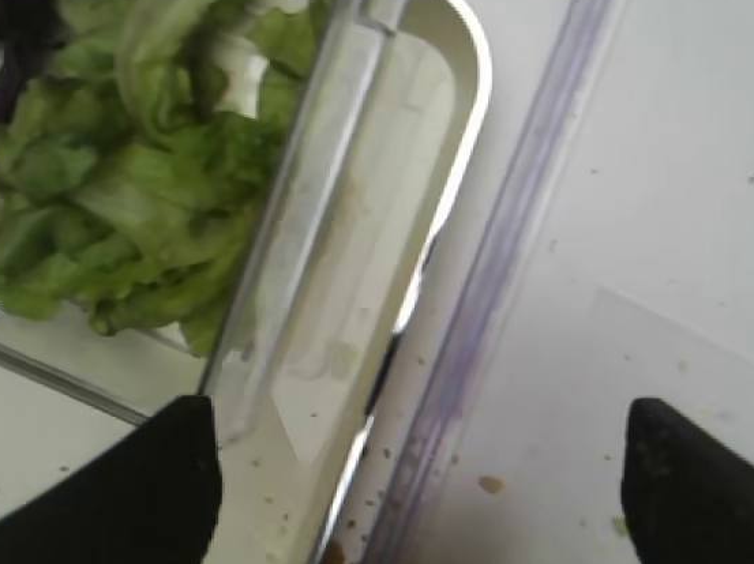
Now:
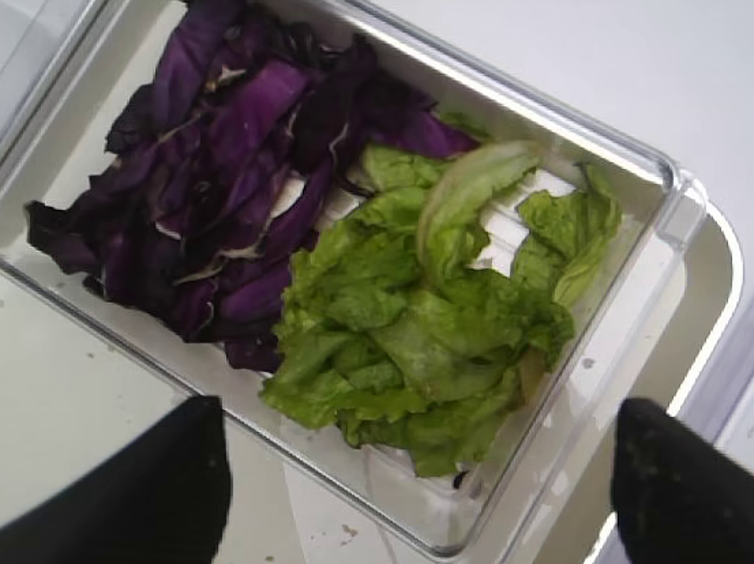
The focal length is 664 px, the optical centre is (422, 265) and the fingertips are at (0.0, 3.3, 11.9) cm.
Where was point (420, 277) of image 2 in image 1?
[131, 130]
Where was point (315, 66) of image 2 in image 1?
out of view
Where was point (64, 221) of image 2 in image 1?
out of view
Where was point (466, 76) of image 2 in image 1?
out of view
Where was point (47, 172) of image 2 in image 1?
out of view
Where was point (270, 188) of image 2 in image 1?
out of view
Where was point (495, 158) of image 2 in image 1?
out of view
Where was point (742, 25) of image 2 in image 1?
out of view
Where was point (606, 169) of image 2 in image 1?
out of view
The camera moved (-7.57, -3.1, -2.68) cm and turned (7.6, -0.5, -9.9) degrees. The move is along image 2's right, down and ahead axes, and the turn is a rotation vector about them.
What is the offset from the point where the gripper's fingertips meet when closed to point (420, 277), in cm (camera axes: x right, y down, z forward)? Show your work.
Same point in image 1: (131, 130)
Lens distortion: small
Corrected for the turn = (131, 130) rotated by (-7.6, 0.5, 9.9) degrees = (164, 174)
Disparity in x = 164 - 420 = -256 px
Pixels from centre = 164 - 422 = -258 px
Depth = (focal length * move right - pixels from centre * move ahead) / disparity = (664 * (-7.57) - (-258) * (-2.68)) / (-256) = (-5026.48 - 691.44) / (-256) = -5717.92 / (-256) = 22.3 cm
Right of the camera = (x - centre x) * depth / focal length = (420 - 422) * 22.3 / 664 = -0.1 cm
Down from the camera = (y - centre y) * depth / focal length = (277 - 265) * 22.3 / 664 = 0.4 cm
Offset = (right, down, depth) - fingertips = (-0.1, 0.4, 22.3) - (0.0, 3.3, 11.9) = (-0.1, -2.9, 10.4) cm
Would the fingertips close on that exact spot? no
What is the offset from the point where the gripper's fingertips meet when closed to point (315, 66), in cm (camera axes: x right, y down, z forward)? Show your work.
Same point in image 1: out of view, so can't triangulate
Estimated depth: about 24.4 cm
Right of the camera = (x - centre x) * depth / focal length = (315 - 422) * 24.4 / 664 = -3.9 cm
Down from the camera = (y - centre y) * depth / focal length = (66 - 265) * 24.4 / 664 = -7.3 cm
Offset = (right, down, depth) - fingertips = (-3.9, -7.3, 24.4) - (0.0, 3.3, 11.9) = (-3.9, -10.6, 12.5) cm
Would the fingertips close on that exact spot? no
